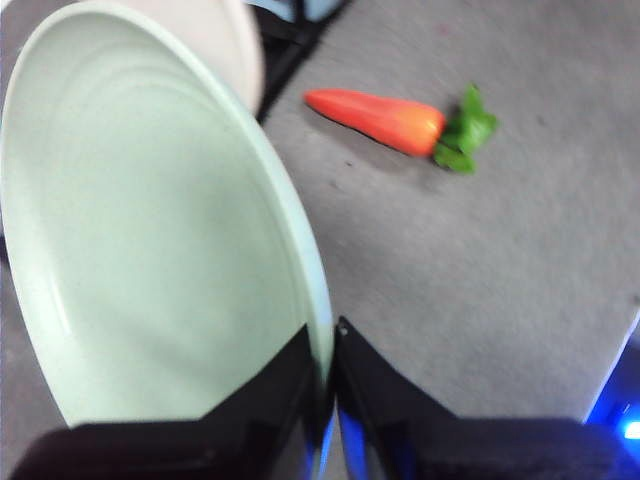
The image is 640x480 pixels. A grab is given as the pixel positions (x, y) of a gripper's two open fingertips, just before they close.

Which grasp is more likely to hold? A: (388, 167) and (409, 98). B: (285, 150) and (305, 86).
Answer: A

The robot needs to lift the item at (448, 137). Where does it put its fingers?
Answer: [[385, 167], [421, 100]]

